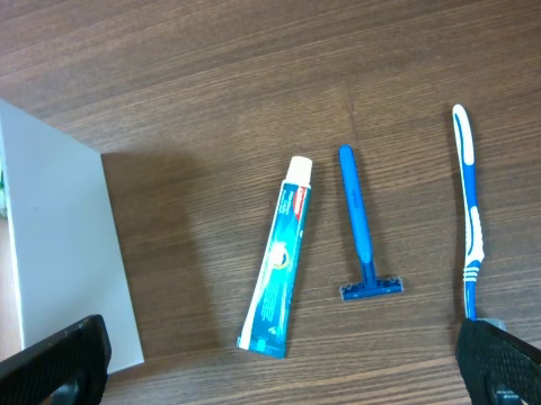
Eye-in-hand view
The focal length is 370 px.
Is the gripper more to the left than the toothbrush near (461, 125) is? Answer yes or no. yes
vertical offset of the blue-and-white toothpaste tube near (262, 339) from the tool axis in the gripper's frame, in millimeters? Move 123 mm down.
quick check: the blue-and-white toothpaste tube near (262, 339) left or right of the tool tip Looks like left.
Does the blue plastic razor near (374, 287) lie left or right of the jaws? Should be right.
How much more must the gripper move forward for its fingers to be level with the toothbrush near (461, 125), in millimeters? Roughly 195 mm ahead of the tips.
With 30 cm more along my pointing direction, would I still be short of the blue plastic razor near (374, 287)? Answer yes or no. no
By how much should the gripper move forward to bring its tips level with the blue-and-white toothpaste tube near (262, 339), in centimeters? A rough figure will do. About 12 cm along the axis.
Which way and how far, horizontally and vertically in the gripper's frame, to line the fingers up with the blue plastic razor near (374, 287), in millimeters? The gripper should go 55 mm right and 84 mm down.
